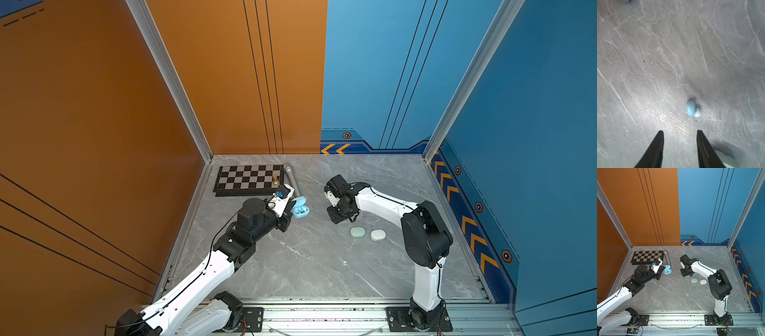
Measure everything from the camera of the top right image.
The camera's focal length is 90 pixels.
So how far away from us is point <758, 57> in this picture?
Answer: About 132 millimeters.
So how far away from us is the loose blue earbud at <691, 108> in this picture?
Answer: About 138 millimeters.
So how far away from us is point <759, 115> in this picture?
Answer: About 143 millimeters.
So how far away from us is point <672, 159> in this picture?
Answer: About 169 millimeters.
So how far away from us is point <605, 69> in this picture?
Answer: About 157 millimeters.
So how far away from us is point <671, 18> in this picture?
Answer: About 135 millimeters.
